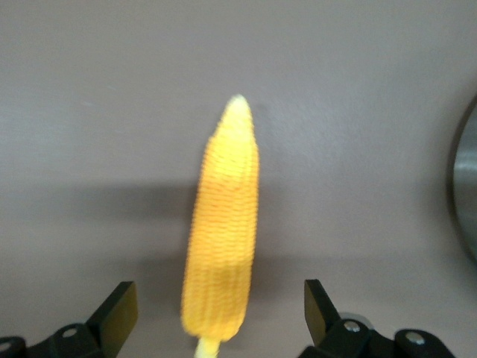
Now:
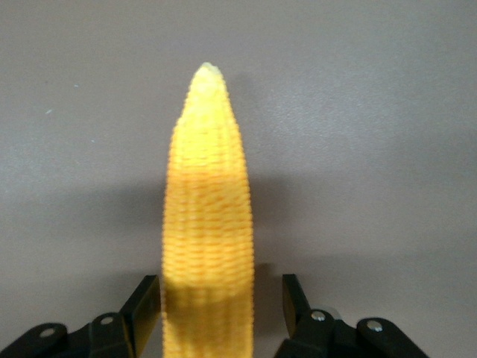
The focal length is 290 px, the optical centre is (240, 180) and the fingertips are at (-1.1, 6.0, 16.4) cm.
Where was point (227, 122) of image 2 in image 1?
[250, 145]
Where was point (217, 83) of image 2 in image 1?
[245, 112]
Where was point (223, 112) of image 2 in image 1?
[248, 137]
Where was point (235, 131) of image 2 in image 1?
[255, 152]
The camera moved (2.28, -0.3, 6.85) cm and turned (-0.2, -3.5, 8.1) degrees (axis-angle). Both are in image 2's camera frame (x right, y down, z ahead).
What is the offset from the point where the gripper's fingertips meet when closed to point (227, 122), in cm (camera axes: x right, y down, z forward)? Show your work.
Match in image 1: (250, 145)
Lens distortion: small
Corrected for the turn = (250, 145) rotated by (0.2, 3.5, -8.1) degrees = (263, 142)
Disparity in x = 263 - 227 = 36 px
Pixels from centre = 263 - 240 = 23 px
Depth = (focal length × move right - pixels from centre × move ahead) / disparity = (290 × 2.28 - 23 × 6.85) / 36 = (661.2 - 157.55) / 36 = 503.65 / 36 = 14.0 cm
Right of the camera = (x - centre x) × depth / focal length = (227 - 240) × 14.0 / 290 = -0.6 cm
Down from the camera = (y - centre y) × depth / focal length = (122 - 180) × 14.0 / 290 = -2.8 cm
Offset = (right, down, depth) - fingertips = (-0.6, -2.8, 14.0) - (-1.1, 6.0, 16.4) = (0.5, -8.8, -2.4) cm
Between the fingers? no
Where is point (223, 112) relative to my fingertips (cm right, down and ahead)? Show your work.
Match in image 1: (248, 137)
Lens distortion: small
Corrected for the turn = (248, 137) rotated by (0.2, 3.5, -8.1) degrees = (259, 134)
Disparity in x = 259 - 223 = 36 px
Pixels from centre = 259 - 240 = 19 px
Depth = (focal length × move right - pixels from centre × move ahead) / disparity = (290 × 2.28 - 19 × 6.85) / 36 = (661.2 - 130.15) / 36 = 531.05 / 36 = 14.8 cm
Right of the camera = (x - centre x) × depth / focal length = (223 - 240) × 14.8 / 290 = -0.9 cm
Down from the camera = (y - centre y) × depth / focal length = (112 - 180) × 14.8 / 290 = -3.5 cm
Offset = (right, down, depth) - fingertips = (-0.9, -3.5, 14.8) - (-1.1, 6.0, 16.4) = (0.2, -9.5, -1.6) cm
Between the fingers? no
